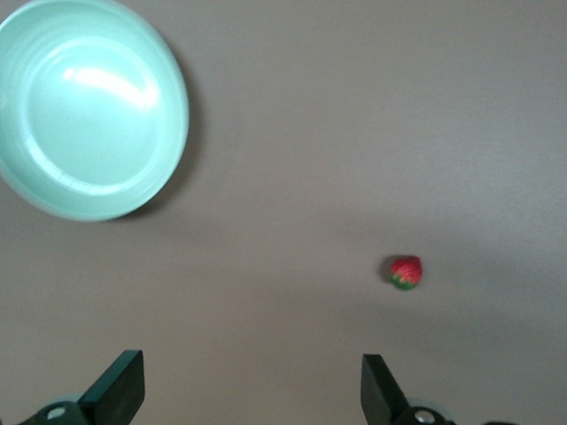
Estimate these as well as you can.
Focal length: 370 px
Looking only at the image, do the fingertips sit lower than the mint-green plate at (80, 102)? Yes.
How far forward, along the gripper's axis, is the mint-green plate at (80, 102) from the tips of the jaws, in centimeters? Close to 20.9 cm.
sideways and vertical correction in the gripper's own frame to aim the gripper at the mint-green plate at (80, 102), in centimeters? You'd move 18.0 cm to the left and 17.2 cm up.
